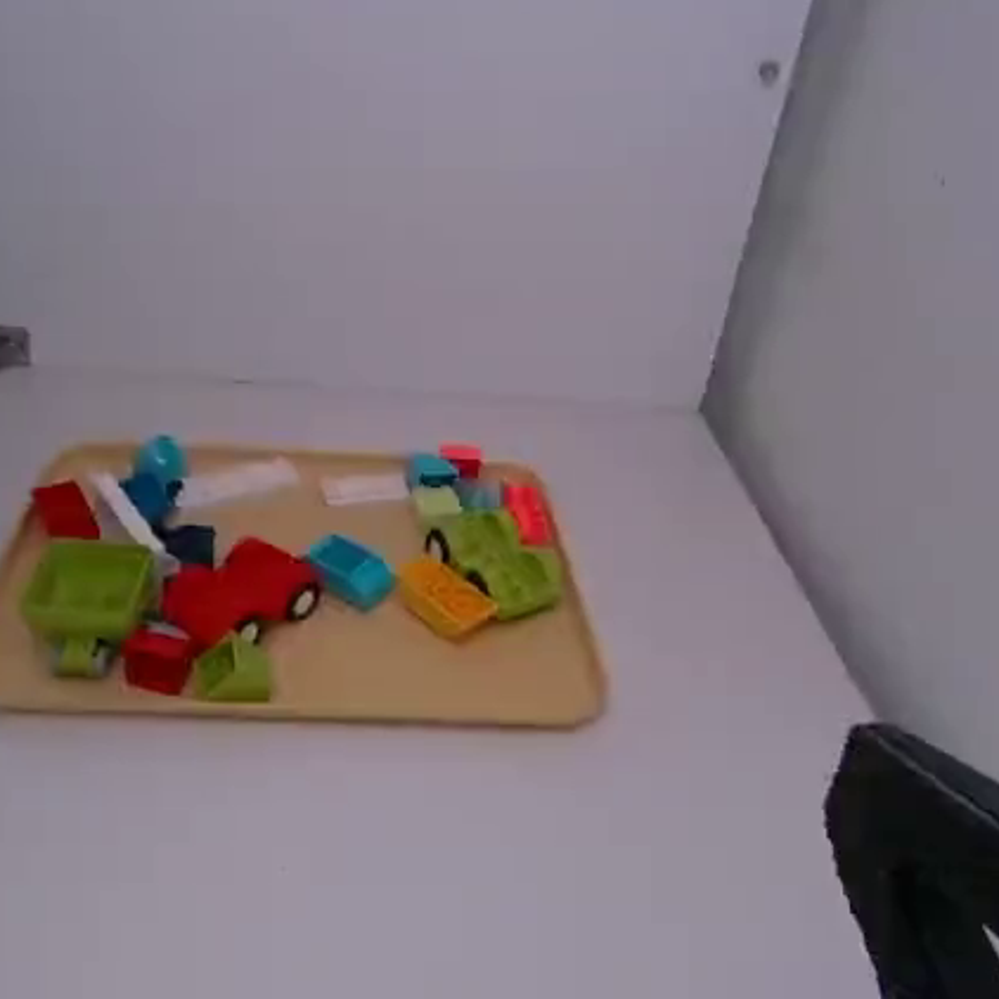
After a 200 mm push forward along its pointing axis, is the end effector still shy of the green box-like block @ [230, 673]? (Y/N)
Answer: Y
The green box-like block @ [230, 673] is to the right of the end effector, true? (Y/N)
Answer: N
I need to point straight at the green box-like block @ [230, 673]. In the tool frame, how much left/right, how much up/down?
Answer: left by 89 mm and down by 266 mm
